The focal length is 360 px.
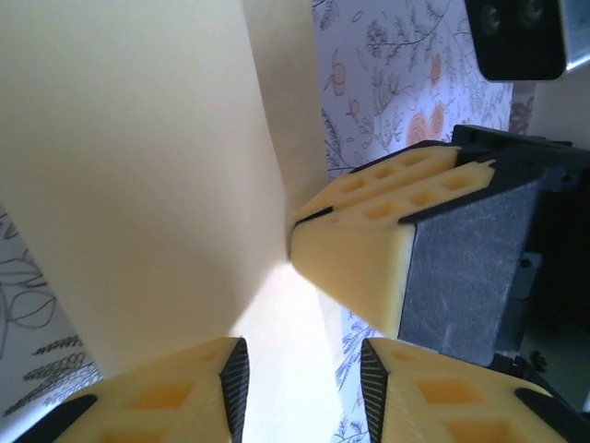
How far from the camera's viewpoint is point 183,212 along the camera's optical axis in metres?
0.11

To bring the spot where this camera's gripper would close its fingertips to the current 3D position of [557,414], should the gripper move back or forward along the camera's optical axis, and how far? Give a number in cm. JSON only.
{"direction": "back", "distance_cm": 3.8}

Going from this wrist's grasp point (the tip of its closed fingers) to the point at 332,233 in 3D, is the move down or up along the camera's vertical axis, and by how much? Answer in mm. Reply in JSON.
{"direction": "up", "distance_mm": 31}

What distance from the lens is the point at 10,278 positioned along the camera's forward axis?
0.08 m

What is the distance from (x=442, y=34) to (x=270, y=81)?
18.7 cm

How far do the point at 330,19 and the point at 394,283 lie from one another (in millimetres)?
115

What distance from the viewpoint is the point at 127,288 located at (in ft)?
0.32

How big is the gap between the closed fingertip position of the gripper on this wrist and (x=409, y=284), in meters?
0.03

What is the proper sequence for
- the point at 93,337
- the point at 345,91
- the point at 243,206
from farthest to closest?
the point at 345,91, the point at 243,206, the point at 93,337

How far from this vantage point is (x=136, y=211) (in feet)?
0.32

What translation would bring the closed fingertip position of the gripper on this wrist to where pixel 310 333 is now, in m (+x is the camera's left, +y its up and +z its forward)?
(-0.004, -0.021, 0.085)

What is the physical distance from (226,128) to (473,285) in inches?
3.47

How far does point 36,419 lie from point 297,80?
0.433ft

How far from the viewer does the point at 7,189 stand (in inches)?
2.92

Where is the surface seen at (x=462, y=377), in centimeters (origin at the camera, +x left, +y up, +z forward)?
(-3.2, -3.0, 6.9)

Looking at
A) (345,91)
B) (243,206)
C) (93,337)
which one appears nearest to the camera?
(93,337)

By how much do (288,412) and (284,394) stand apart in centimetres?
1.2

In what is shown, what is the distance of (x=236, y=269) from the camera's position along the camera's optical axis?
13.1cm

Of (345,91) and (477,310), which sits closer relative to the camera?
(477,310)

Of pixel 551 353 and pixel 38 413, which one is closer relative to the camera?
pixel 38 413

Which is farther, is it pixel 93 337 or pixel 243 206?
pixel 243 206

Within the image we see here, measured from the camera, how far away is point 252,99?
0.404ft

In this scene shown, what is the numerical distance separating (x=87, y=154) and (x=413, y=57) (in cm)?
20.1

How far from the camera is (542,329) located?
0.367 feet

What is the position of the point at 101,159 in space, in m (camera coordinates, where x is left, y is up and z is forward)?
(0.048, 0.015, 0.088)

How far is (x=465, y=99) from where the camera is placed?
32.2 centimetres

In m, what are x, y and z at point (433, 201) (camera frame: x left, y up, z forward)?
(-0.037, 0.006, 0.097)
